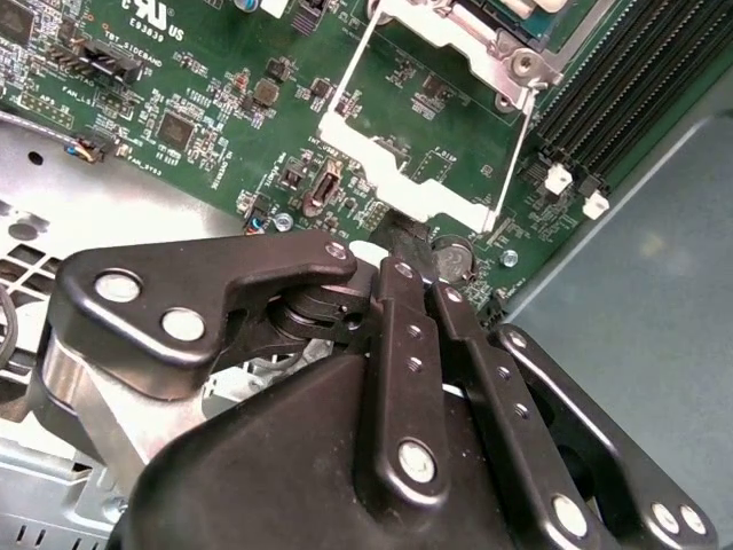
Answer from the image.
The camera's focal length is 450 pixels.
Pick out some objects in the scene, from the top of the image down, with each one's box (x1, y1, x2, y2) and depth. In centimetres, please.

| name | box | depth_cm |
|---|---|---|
| green circuit board | [0, 0, 727, 307] | 16.6 |
| black memory slot | [536, 0, 667, 142] | 15.3 |
| metal cpu bracket | [318, 0, 561, 234] | 15.7 |
| black memory slot | [568, 2, 722, 165] | 16.0 |
| black memory slot | [553, 6, 688, 164] | 16.0 |
| black memory slot | [592, 13, 733, 174] | 17.8 |

